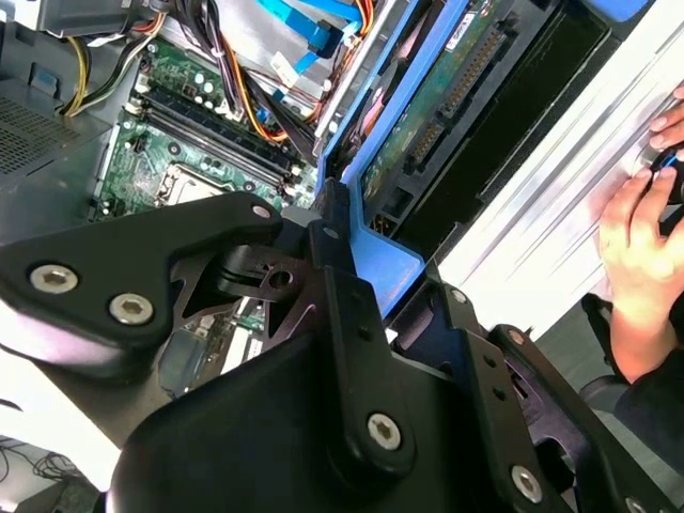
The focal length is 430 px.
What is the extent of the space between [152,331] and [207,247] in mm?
28

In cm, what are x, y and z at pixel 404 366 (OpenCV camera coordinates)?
(1.4, 2.4, 9.2)

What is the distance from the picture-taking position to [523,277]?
1.573 ft

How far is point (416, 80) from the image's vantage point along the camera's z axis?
145mm

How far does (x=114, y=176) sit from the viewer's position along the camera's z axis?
403mm

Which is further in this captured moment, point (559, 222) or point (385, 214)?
point (559, 222)

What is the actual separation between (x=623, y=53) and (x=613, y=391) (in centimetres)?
62.0

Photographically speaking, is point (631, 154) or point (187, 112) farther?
point (631, 154)

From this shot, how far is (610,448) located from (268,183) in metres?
0.346

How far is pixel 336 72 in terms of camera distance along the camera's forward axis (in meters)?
0.300

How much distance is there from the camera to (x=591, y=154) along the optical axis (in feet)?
1.337

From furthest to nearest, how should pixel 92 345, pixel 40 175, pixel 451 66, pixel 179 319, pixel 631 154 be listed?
pixel 631 154 > pixel 40 175 > pixel 451 66 > pixel 179 319 > pixel 92 345

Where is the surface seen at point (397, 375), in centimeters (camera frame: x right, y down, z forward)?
(1.0, 2.3, 7.9)

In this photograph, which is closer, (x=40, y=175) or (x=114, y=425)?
(x=114, y=425)

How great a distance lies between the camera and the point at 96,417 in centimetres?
6.3

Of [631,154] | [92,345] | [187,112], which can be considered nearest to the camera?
[92,345]

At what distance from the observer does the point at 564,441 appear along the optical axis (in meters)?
0.097

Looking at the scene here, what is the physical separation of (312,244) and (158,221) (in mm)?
37

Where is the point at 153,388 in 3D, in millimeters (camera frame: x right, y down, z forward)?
(-32, 23, 71)

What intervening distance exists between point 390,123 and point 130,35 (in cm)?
29.5

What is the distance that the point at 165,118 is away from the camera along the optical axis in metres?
0.361

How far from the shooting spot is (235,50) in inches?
14.22
